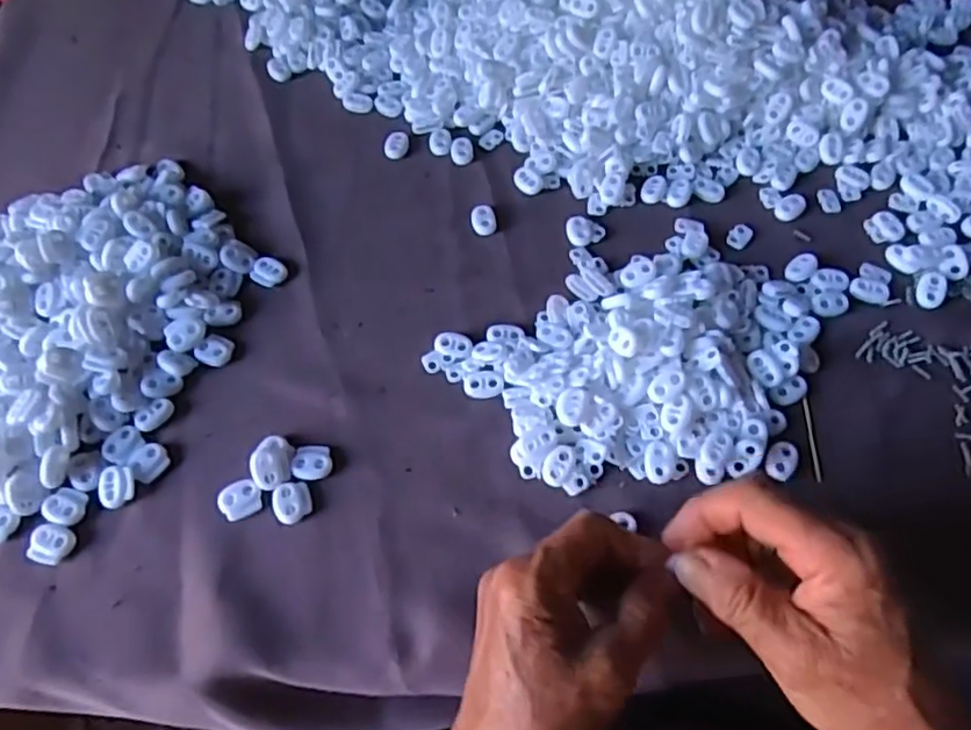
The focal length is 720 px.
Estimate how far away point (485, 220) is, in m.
0.47
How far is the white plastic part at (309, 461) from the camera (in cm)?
38.8
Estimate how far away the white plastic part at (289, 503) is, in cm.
37.8
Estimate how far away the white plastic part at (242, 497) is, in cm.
37.9
